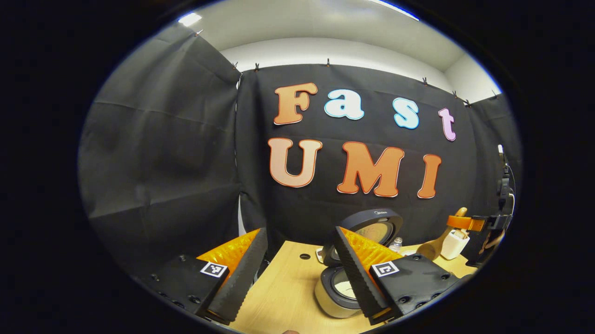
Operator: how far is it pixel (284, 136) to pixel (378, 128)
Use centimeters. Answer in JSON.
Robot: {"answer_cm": 54.9}
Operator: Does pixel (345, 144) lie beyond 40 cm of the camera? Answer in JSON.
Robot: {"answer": true}
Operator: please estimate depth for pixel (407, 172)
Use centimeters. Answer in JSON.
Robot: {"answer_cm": 68.1}
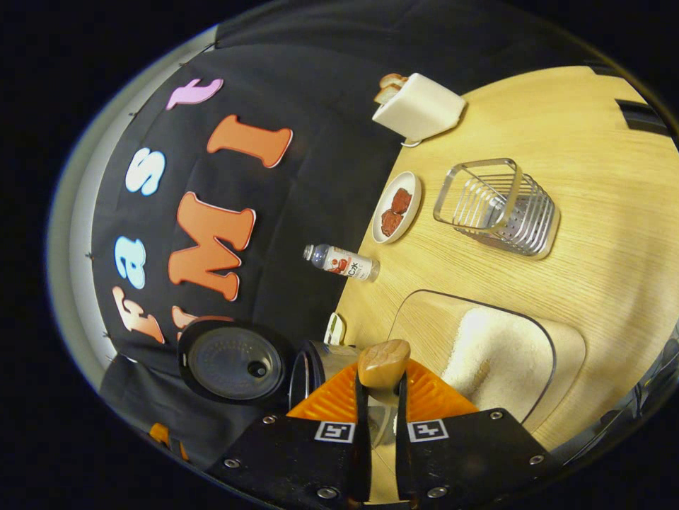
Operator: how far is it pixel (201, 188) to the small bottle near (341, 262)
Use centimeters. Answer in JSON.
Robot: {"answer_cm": 57.6}
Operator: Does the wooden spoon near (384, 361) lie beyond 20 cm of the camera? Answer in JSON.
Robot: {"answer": false}
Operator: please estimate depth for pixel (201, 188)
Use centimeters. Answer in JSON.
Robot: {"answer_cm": 64.7}
